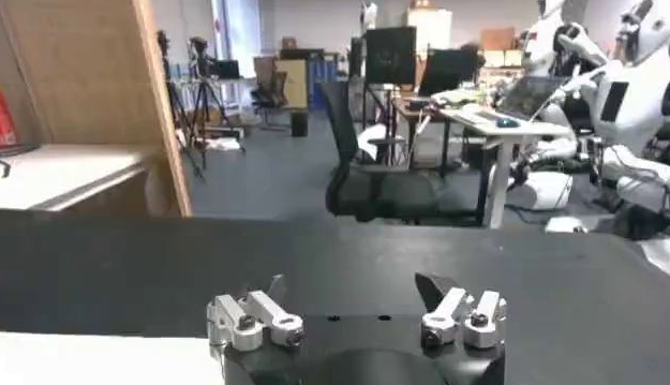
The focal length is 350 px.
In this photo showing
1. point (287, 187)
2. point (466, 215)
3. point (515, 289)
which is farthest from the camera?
point (287, 187)

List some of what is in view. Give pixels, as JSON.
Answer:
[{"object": "shirt", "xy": [97, 366]}]

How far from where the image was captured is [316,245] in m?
0.564

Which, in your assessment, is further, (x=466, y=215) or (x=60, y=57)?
(x=466, y=215)

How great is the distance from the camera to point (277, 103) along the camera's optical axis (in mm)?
6588

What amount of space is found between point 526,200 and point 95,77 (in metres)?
2.725

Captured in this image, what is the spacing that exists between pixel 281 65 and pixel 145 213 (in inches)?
231.27

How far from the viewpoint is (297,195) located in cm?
312.6

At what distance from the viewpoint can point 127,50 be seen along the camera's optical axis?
1.374 metres

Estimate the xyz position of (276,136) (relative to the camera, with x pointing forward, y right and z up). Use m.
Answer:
(5.439, -0.914, 0.860)

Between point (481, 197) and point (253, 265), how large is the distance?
2.403 meters

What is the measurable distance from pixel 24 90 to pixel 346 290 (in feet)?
5.477

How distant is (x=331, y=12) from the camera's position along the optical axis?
6286mm

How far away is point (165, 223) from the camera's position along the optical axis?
64.4 centimetres

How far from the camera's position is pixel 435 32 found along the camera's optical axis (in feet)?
20.095

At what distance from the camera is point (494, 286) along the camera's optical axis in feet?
1.489

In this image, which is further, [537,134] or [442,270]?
[537,134]

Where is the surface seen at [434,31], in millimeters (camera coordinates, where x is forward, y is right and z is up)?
(6123, 1746, 2808)
